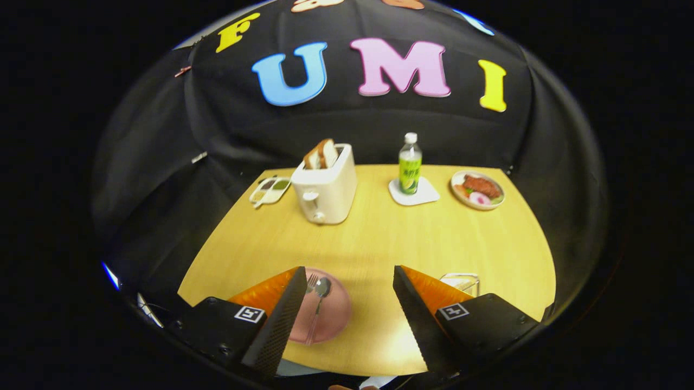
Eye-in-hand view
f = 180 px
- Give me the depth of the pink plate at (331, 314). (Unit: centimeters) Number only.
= 27.5
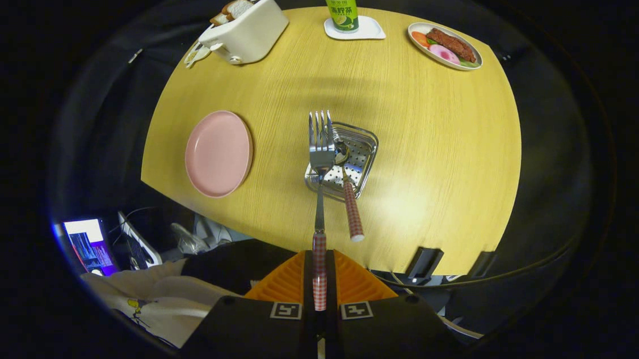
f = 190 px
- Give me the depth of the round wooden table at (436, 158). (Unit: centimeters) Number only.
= 28.3
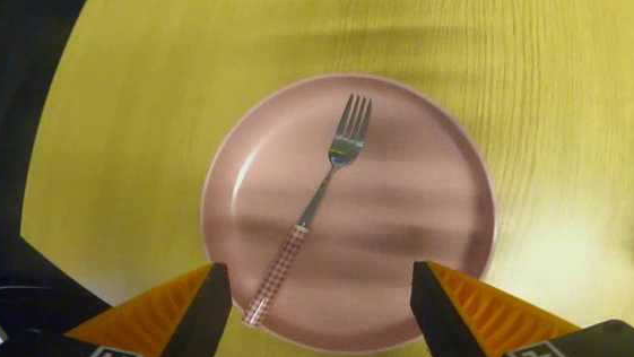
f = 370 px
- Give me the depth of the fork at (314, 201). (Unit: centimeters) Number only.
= 25.9
